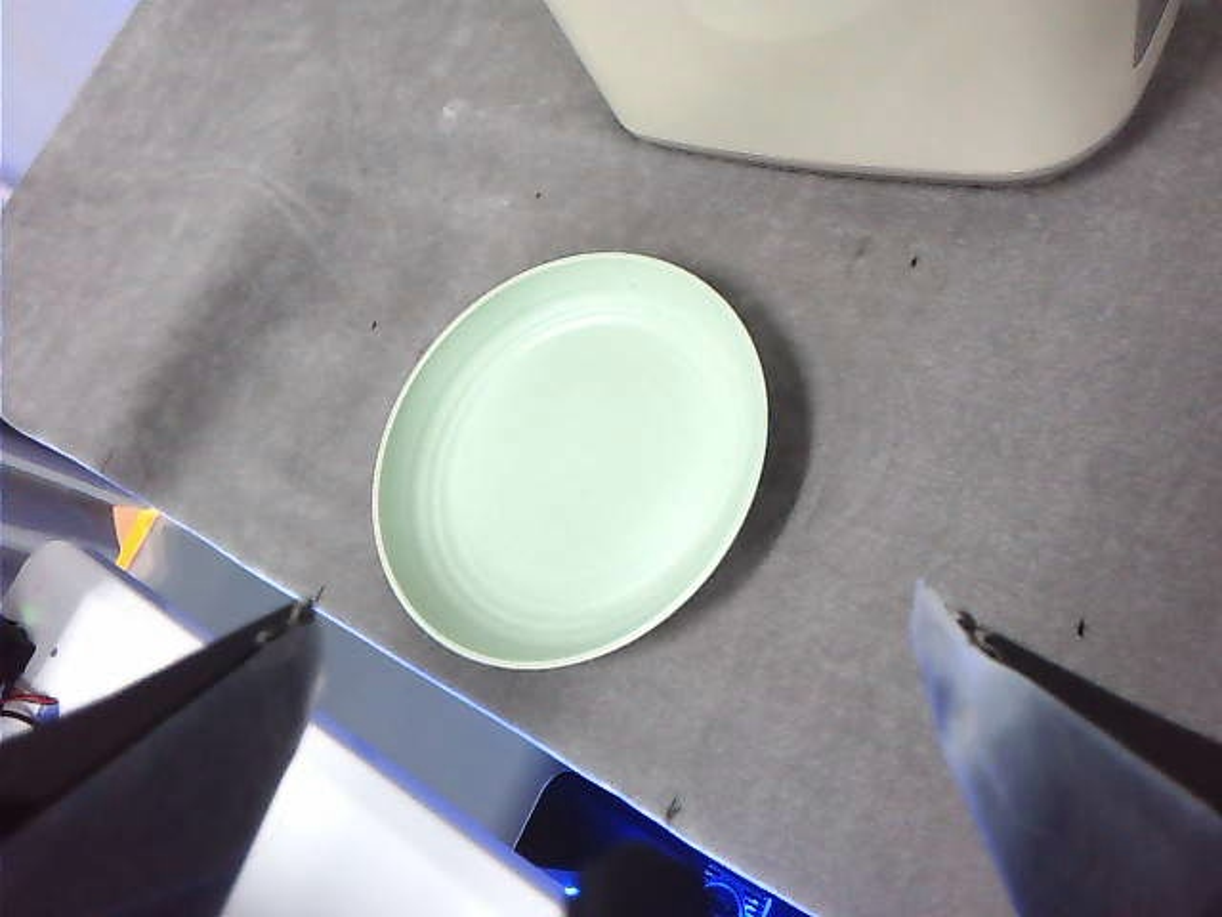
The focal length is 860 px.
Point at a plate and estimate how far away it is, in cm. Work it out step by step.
Pixel: (569, 457)
Edge pixels: (412, 617), (726, 304)
Size in pixels = √((726 - 412)² + (617 - 304)²) = 443 px
True size ≈ 19.7 cm
Distance = focal length × true size / size in pixels = 860 × 19.7 / 443 = 38.2 cm
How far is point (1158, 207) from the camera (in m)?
0.340
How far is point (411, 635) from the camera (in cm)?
41.5
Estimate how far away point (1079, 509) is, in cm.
31.3
